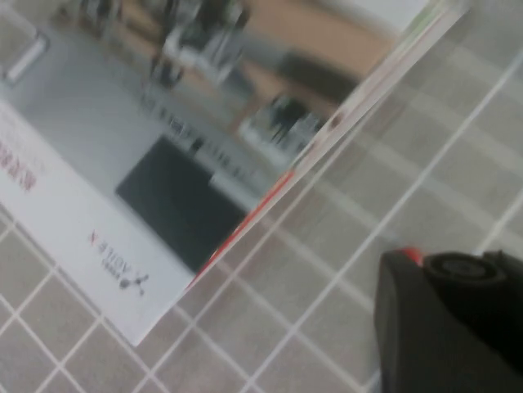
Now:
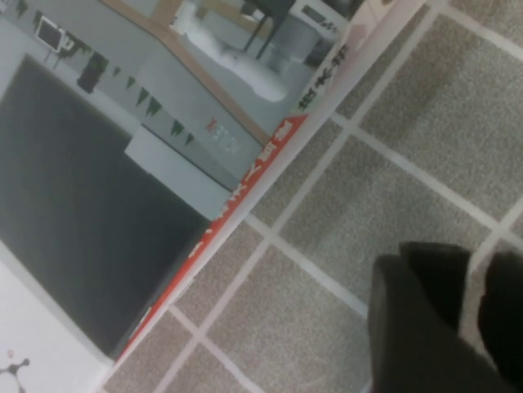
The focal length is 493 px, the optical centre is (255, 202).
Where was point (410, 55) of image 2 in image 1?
[342, 151]
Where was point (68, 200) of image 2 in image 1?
[178, 201]
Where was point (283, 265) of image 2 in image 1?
[279, 242]
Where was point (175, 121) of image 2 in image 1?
[236, 168]
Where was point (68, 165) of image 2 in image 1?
[180, 185]
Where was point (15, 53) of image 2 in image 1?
[157, 132]
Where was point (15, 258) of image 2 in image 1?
[145, 229]
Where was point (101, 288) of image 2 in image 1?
[191, 243]
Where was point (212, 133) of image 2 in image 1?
[253, 174]
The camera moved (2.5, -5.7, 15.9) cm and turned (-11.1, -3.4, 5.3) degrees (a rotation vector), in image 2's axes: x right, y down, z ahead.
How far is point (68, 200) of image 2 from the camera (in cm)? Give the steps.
In image 1: (178, 201)
Lens distortion: small
Without the rotation = (178, 201) rotated by (11.1, 3.4, -5.3) degrees = (202, 111)
Disparity in x = 202 - 68 = 134 px
Pixels from centre = 202 - 255 = -53 px
Depth = (focal length × move right - pixels from centre × move ahead) / disparity = (493 × 2.5 - (-53) × 15.9) / 134 = (1232.5 - (-842.7)) / 134 = 2075.2 / 134 = 15.5 cm
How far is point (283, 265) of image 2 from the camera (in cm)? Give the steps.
In image 1: (279, 242)
Lens distortion: small
Without the rotation = (279, 242) rotated by (11.1, 3.4, -5.3) degrees = (308, 142)
Disparity in y = 142 - 265 = -123 px
Pixels from centre = 142 - 202 = -60 px
Depth = (focal length × move down - pixels from centre × move ahead) / disparity = (493 × (-5.7) - (-60) × 15.9) / (-123) = (-2810.1 - (-954)) / (-123) = -1856.1 / (-123) = 15.1 cm
